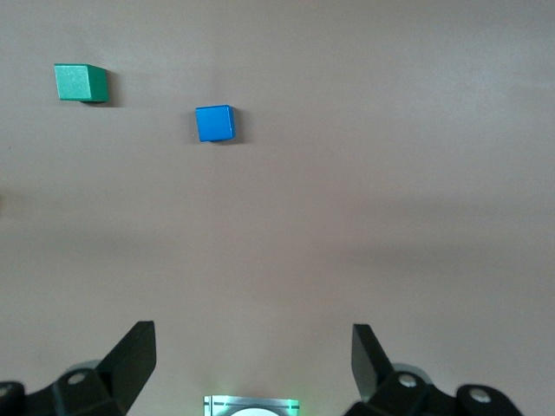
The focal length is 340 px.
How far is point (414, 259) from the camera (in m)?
0.603
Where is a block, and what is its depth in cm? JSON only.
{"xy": [80, 81], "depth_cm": 47.9}
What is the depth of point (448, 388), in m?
0.676
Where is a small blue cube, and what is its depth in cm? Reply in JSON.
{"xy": [214, 120], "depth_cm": 49.4}
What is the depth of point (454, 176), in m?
0.564
